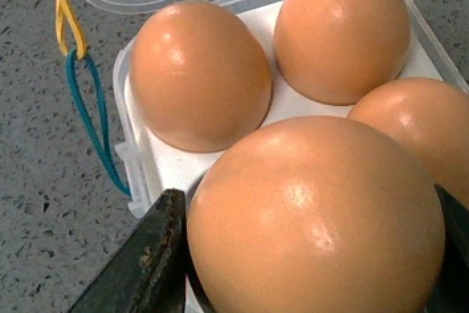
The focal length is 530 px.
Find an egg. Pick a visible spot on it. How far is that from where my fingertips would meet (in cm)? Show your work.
Where the fingertips would meet: pixel (288, 204), depth: about 10.0 cm
Egg: pixel (315, 218), depth: about 7.7 cm
Ahead = object depth - fingertip depth = 7.7 - 10.0 = -2.3 cm
Right of the fingertips: about 0.2 cm
Down from the fingertips: about -0.3 cm
Distance = sqrt(ahead^2 + right^2 + down^2) = sqrt((-2.3)^2 + 0.2^2 + (-0.3)^2) = 2.3 cm
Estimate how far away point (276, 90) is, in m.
0.167
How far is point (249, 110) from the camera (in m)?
0.153
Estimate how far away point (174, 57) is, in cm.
14.2
